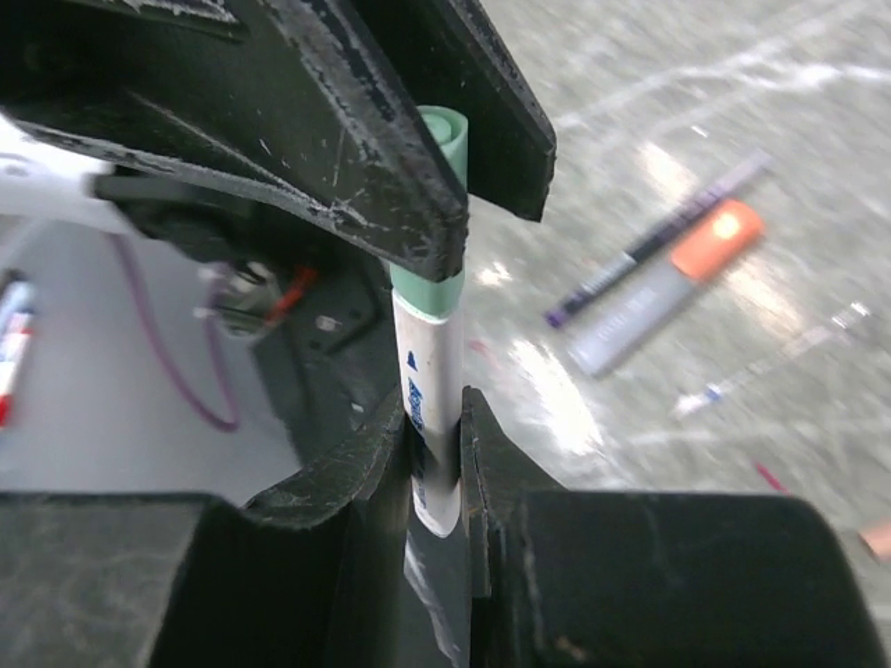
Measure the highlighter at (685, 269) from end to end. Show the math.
True size ≈ 11.7 cm
Edges: (580, 366), (751, 210)
Size in pixels = √((751 − 580)² + (366 − 210)²) = 231 px
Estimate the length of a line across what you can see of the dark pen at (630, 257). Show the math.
True size ≈ 14.4 cm
Edges: (547, 322), (766, 154)
Size in pixels = √((766 − 547)² + (322 − 154)²) = 276 px
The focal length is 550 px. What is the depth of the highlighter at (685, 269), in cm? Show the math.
Distance = focal length × true size ÷ size in pixels = 550 × 11.7 ÷ 231 = 27.9 cm
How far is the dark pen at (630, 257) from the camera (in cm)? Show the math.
Distance = focal length × true size ÷ size in pixels = 550 × 14.4 ÷ 276 = 28.7 cm
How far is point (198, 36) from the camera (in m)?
0.073
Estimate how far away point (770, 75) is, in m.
0.290
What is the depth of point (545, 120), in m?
0.073
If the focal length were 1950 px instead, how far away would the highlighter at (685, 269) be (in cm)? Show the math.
Distance = focal length × true size ÷ size in pixels = 1950 × 11.7 ÷ 231 = 98.8 cm
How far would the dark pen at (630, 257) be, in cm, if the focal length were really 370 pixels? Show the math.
Distance = focal length × true size ÷ size in pixels = 370 × 14.4 ÷ 276 = 19.3 cm
